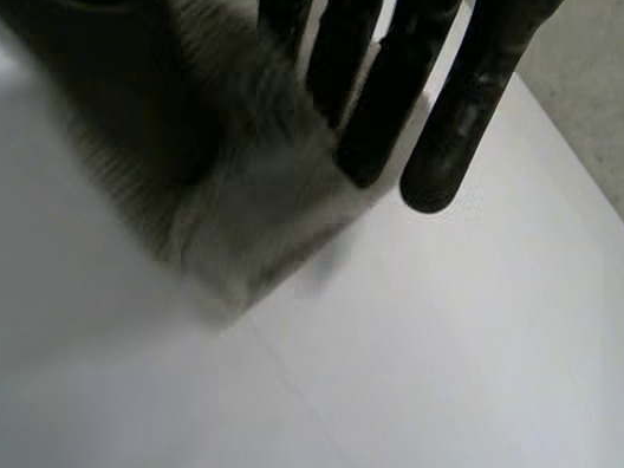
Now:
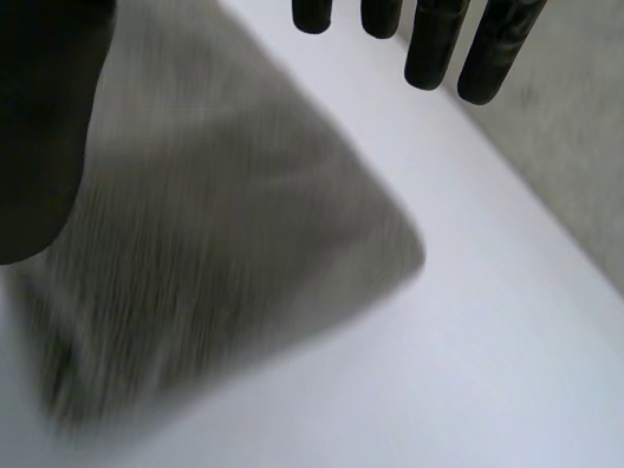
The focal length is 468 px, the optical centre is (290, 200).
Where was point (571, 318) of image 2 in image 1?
[527, 167]
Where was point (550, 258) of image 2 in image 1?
[510, 108]
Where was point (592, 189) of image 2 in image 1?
[563, 41]
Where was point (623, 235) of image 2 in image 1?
[589, 93]
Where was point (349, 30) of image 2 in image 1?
out of view
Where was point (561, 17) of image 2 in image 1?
out of view
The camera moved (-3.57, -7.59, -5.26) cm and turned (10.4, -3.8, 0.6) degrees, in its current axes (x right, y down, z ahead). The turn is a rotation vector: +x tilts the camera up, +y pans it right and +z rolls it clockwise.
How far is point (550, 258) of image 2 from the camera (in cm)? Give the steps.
Match in image 1: (510, 108)
Lens distortion: small
With the camera's turn undone = (510, 108) rotated by (-10.4, 3.8, -0.6) degrees = (544, 190)
Disparity in y = 190 - 258 = -68 px
Pixels from centre = 190 - 200 = -10 px
Depth = (focal length · move down - pixels from centre · move ahead) / disparity = (468 · (-7.59) - (-10) · (-5.26)) / (-68) = (-3552.12 - 52.6) / (-68) = -3604.72 / (-68) = 53.0 cm
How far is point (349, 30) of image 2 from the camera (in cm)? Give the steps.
Match in image 1: out of view, so can't triangulate
Estimated depth ≈ 56.1 cm
